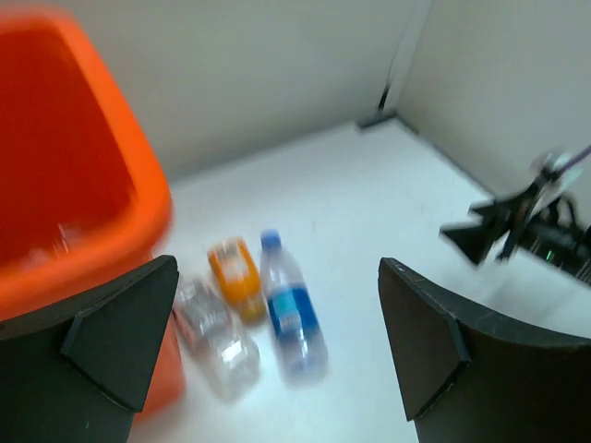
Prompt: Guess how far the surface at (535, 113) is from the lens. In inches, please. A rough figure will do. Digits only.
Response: 28

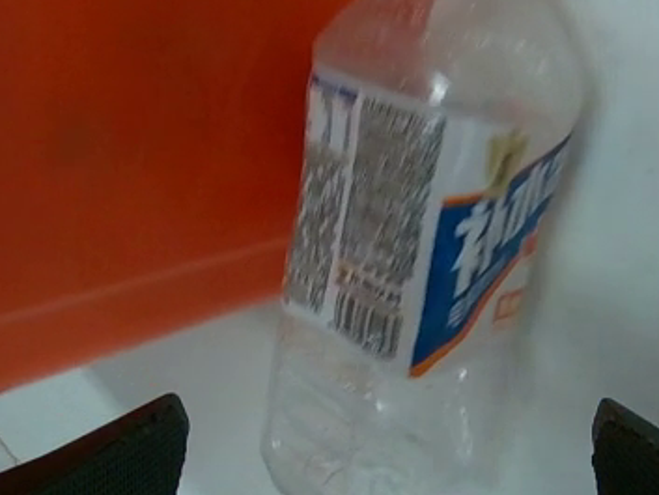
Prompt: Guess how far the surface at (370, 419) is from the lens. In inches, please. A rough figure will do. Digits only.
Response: 8

